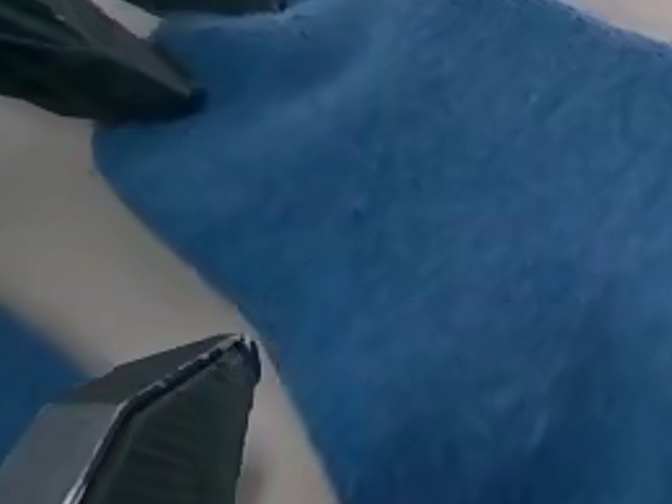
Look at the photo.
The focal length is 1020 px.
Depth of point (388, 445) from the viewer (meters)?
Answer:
Looks like 0.130m.
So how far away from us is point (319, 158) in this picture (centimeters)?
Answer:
17.1cm from the camera.
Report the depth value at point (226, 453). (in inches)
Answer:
3.8in from the camera.
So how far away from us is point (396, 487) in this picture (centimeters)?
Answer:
12.7cm from the camera.
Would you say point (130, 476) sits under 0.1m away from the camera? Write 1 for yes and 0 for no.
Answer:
1
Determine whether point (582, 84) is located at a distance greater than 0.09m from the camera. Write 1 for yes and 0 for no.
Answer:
1
